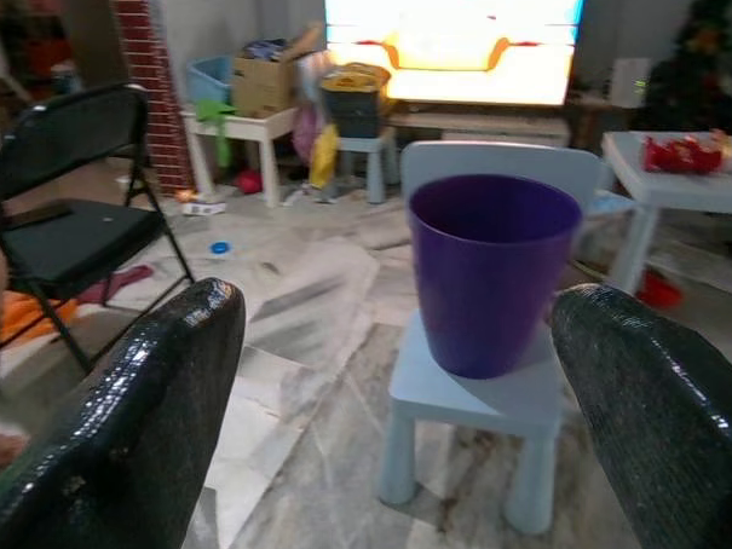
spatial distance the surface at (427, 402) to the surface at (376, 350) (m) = 0.547
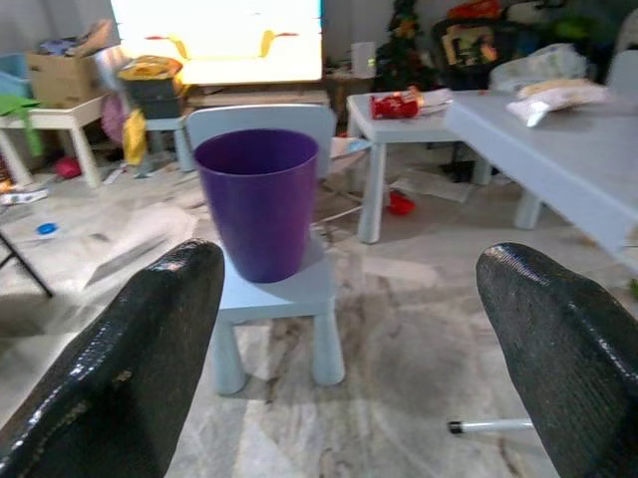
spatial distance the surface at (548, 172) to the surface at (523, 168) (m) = 0.041
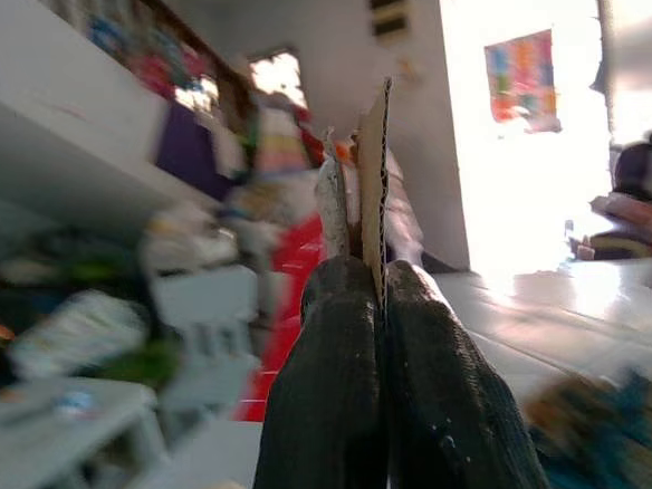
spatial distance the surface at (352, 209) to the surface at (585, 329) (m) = 0.464
